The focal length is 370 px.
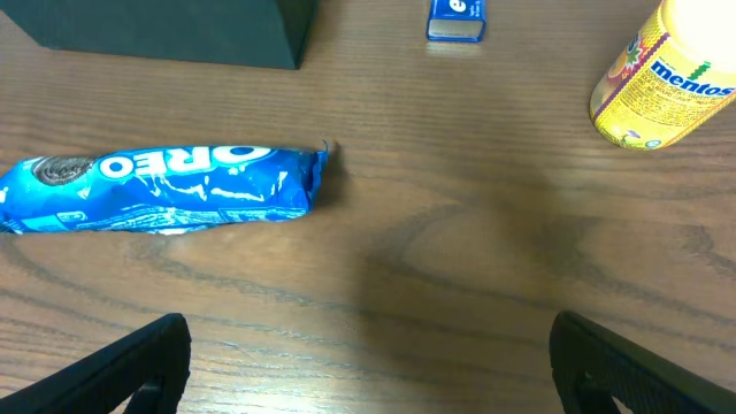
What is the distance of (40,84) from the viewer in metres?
0.27

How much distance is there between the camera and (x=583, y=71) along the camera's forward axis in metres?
0.25

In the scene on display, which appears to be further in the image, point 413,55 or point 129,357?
point 413,55

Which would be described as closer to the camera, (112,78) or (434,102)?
(434,102)

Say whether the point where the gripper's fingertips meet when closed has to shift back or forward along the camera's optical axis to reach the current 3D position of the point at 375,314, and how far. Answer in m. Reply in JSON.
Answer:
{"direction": "forward", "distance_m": 0.103}

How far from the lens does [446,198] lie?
22.1 cm

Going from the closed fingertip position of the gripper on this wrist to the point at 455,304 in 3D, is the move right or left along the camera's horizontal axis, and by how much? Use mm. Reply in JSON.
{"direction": "right", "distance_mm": 48}

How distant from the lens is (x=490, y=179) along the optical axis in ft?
0.73

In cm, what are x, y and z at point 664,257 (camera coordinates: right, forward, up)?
(16.3, 20.1, -2.8)

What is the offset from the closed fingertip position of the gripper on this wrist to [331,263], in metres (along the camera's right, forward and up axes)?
(-0.018, 0.114, 0.002)

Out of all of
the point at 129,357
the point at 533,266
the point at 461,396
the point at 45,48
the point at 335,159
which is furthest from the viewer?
the point at 45,48

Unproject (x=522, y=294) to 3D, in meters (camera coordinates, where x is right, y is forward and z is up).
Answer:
(0.084, 0.197, -0.048)

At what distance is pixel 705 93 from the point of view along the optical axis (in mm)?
175

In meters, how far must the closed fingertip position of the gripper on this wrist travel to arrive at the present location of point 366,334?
0.10

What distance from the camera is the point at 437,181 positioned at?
0.23 meters

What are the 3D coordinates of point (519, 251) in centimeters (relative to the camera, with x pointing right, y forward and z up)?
(8.6, 20.6, -2.5)

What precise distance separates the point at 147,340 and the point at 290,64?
0.21 m

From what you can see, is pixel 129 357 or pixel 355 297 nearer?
pixel 129 357

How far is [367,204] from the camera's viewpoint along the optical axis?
0.726 ft

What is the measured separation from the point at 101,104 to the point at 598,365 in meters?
0.31

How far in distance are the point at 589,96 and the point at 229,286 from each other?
254 millimetres

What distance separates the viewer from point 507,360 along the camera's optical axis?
0.19m

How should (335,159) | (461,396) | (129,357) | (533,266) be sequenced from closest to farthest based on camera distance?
(129,357) < (461,396) < (533,266) < (335,159)

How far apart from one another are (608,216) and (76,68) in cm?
37.5

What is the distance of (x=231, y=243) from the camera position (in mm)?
216

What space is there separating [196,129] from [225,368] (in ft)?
0.50

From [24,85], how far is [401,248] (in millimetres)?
297
